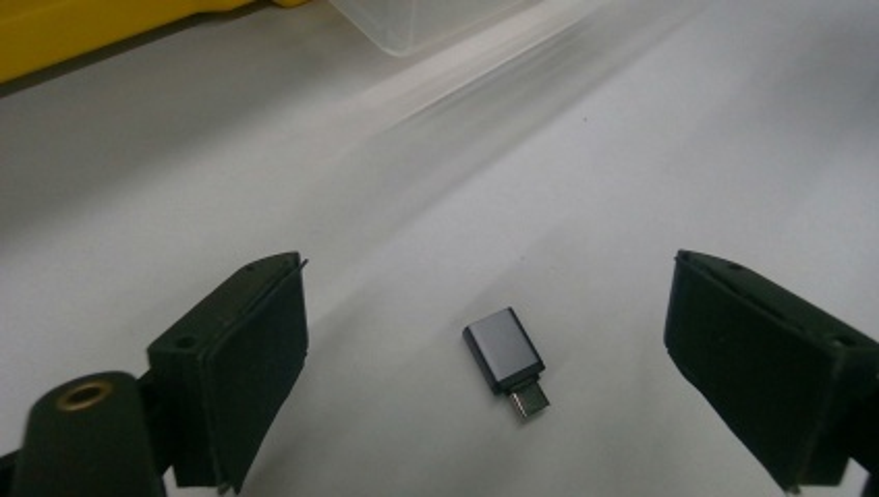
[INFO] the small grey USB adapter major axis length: 2.6 centimeters
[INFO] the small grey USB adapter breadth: 1.5 centimeters
